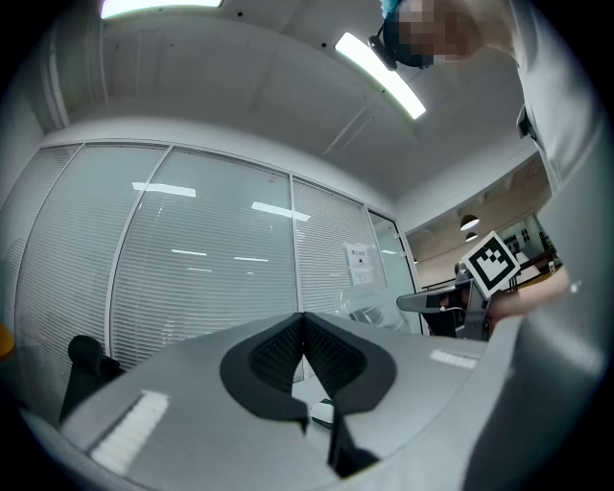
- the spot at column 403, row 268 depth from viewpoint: 194.7 centimeters
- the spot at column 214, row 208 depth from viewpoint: 83.7 centimeters
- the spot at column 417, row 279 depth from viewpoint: 197.9 centimeters
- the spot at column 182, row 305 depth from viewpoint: 56.2 centimeters
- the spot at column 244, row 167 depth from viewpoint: 109.1 centimeters
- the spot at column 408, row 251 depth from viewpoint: 219.0 centimeters
